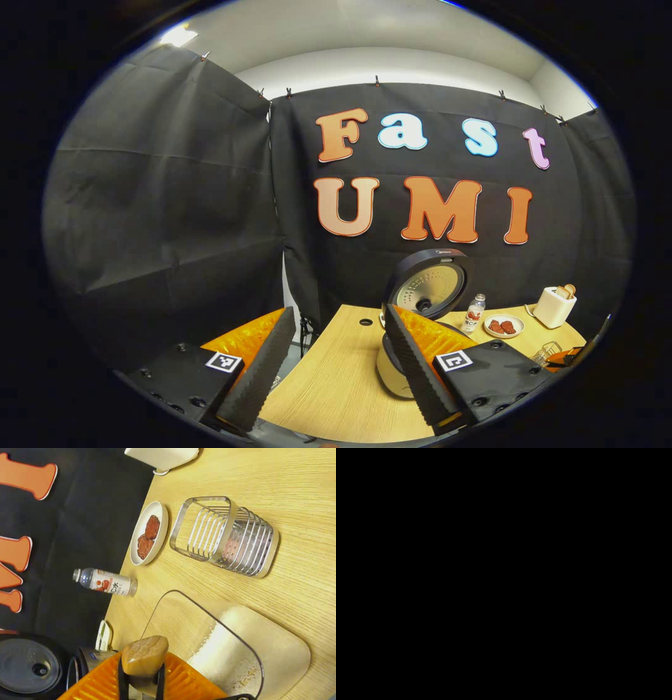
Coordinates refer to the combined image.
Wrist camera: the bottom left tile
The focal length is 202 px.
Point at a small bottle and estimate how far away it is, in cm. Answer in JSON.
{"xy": [105, 580], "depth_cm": 52.3}
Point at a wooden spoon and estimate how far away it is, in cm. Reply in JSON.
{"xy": [144, 655], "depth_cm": 10.4}
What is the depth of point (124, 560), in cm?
77.4
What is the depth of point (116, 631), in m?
0.664
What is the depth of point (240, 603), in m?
0.233
